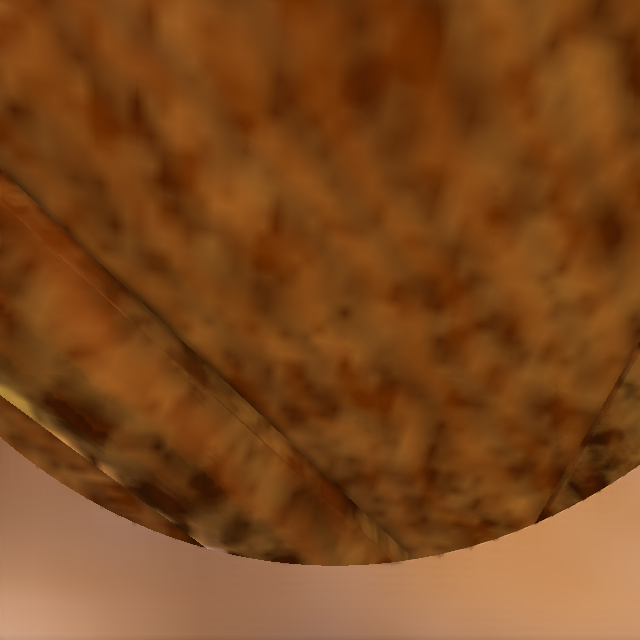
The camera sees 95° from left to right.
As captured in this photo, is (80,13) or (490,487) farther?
(490,487)

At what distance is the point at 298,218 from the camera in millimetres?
161

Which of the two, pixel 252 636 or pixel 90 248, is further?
pixel 90 248

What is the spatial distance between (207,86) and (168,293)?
11.0 centimetres

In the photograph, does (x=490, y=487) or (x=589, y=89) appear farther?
(x=490, y=487)

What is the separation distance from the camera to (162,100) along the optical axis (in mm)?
145

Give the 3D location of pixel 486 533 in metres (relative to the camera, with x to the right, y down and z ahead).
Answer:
(0.134, 0.172, 0.235)

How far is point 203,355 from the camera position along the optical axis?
0.621ft

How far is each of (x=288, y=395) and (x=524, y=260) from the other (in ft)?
0.54

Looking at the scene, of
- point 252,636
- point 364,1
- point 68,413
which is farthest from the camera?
point 68,413

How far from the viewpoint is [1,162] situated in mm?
155

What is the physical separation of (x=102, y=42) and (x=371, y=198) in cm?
14.7

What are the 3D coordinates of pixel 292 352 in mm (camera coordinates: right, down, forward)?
(-18, 21, 187)

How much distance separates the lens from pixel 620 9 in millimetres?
130

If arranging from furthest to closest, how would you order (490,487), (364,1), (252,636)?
1. (490,487)
2. (364,1)
3. (252,636)

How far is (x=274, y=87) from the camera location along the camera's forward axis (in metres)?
0.14

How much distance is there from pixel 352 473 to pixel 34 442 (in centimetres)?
23.5

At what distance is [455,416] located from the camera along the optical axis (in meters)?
0.20

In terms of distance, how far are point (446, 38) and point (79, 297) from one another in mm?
222

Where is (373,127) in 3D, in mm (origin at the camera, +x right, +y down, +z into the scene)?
(27, -96, 147)

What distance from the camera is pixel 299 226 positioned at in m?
0.16

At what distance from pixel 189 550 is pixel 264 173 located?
0.17 metres

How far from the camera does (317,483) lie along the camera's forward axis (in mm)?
210
